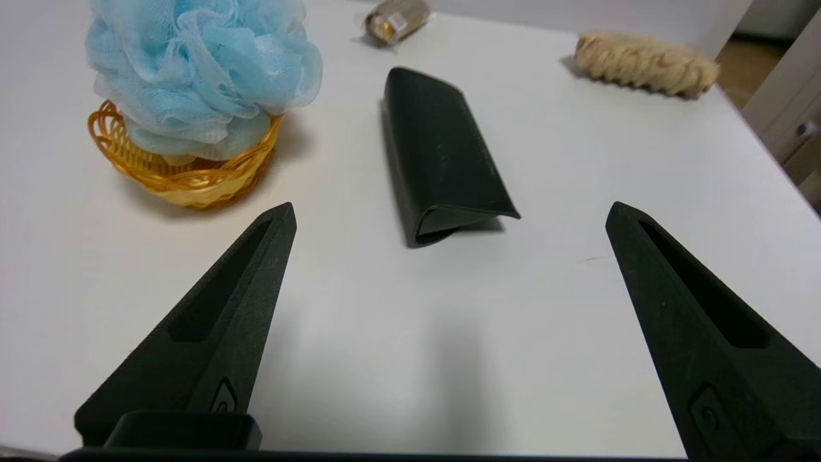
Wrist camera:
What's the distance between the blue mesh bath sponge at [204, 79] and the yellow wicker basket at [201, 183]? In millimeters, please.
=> 59
